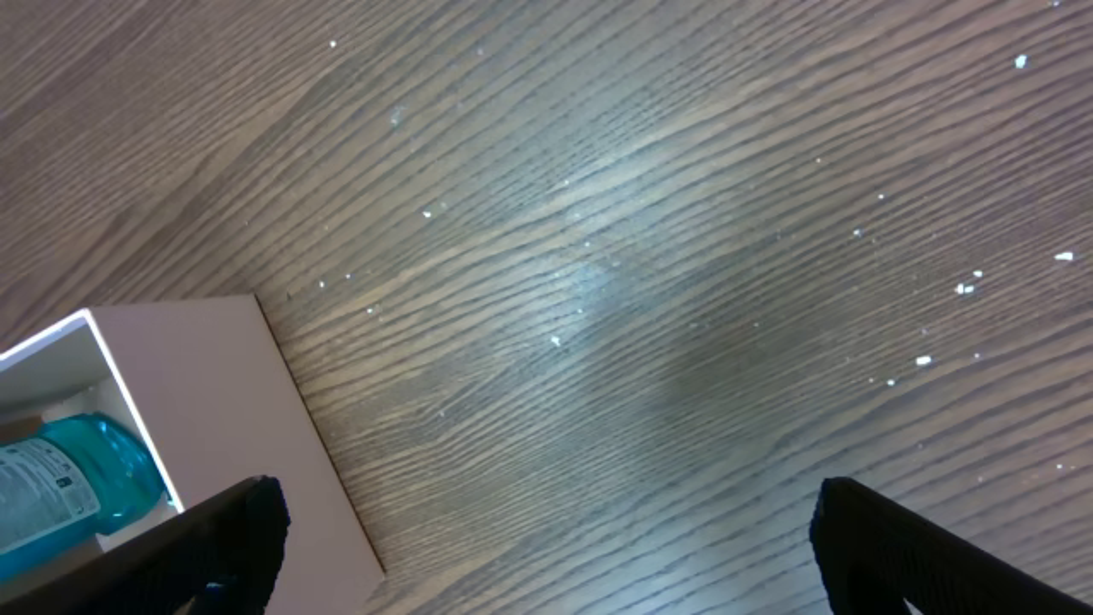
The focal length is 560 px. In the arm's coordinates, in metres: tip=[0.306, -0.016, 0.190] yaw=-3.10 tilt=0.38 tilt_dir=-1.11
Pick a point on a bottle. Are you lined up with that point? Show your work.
Bottle: pixel (81, 484)
Where the gripper would land: (605, 340)
Offset right in the picture ≈ -0.292 m
Offset up in the picture ≈ -0.085 m
Picture right, in the arm's axes = (cos(yaw), sin(yaw)) = (cos(-3.10), sin(-3.10)) = (-0.999, -0.042)
Picture up, in the arm's axes = (-sin(yaw), cos(yaw)) = (0.042, -0.999)
Move = offset right × picture right + offset up × picture up = -0.292 × (-0.999, -0.042) + (-0.085) × (0.042, -0.999) = (0.288, 0.097) m
Target = tip + move = (0.306, -0.016) + (0.288, 0.097) = (0.594, 0.081) m
Distance to move = √(0.288² + 0.097²) = 0.304 m
Lined up (within 0.02 m)? 0.304 ≥ 0.02, so no
